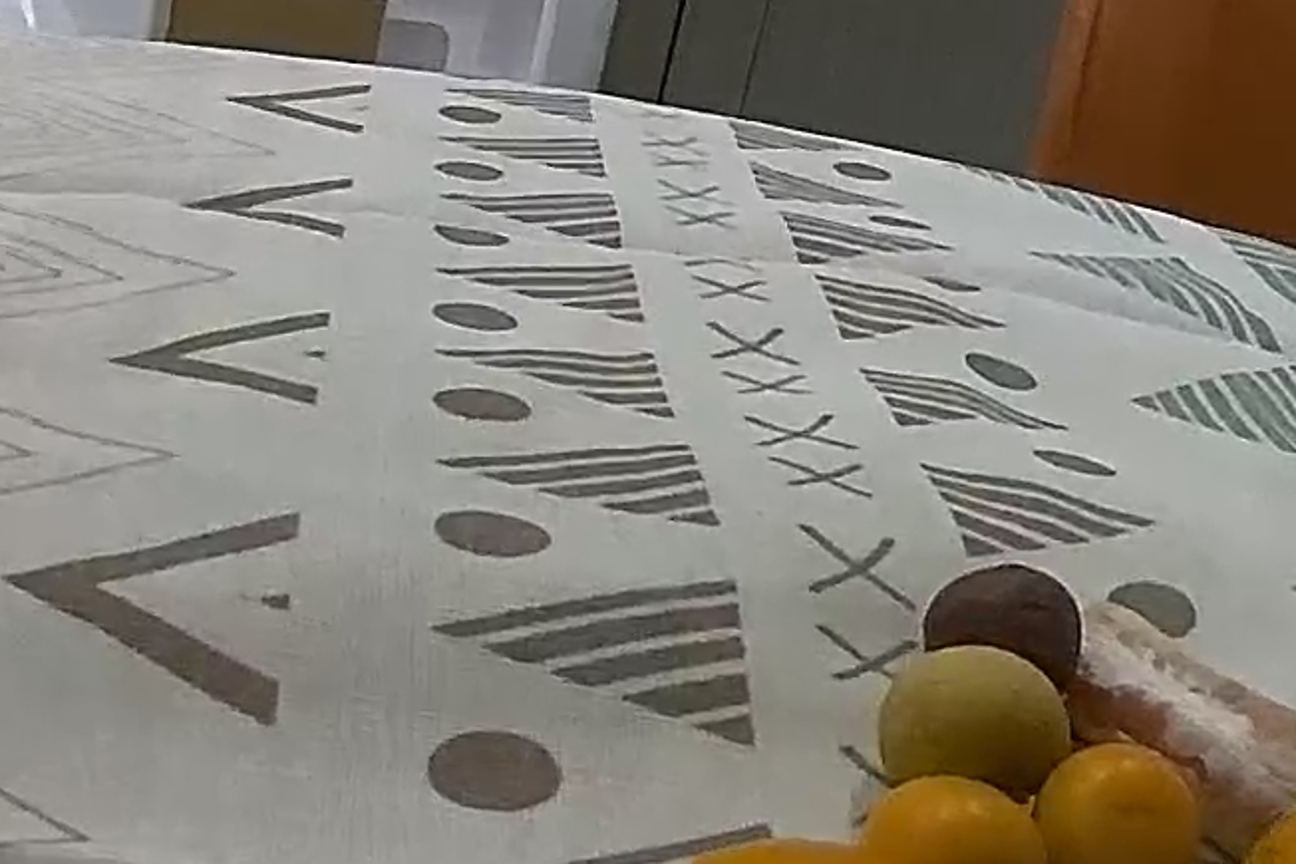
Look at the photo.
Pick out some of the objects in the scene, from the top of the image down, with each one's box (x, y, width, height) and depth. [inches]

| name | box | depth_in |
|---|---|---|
| dark brown round fruit | [922, 564, 159, 123] | 9.4 |
| small yellow fruit | [879, 646, 192, 150] | 8.5 |

